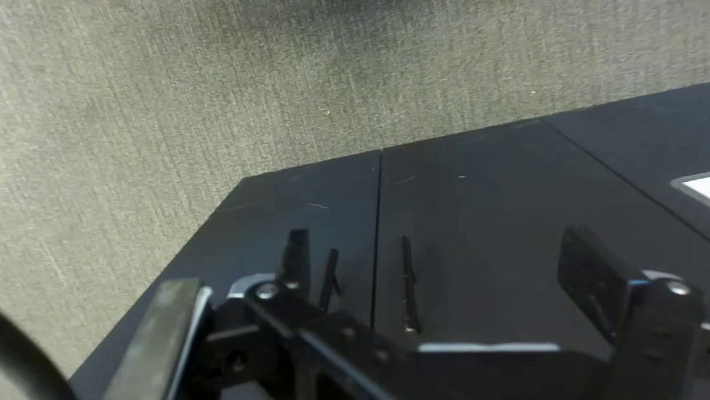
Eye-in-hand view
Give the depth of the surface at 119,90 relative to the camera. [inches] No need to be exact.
42 in
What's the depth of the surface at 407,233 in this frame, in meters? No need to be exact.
0.59 m
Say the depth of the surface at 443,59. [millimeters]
962 mm
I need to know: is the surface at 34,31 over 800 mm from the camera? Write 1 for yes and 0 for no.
1
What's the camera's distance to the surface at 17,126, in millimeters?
1115 mm
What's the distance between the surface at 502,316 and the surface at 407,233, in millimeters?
216 mm
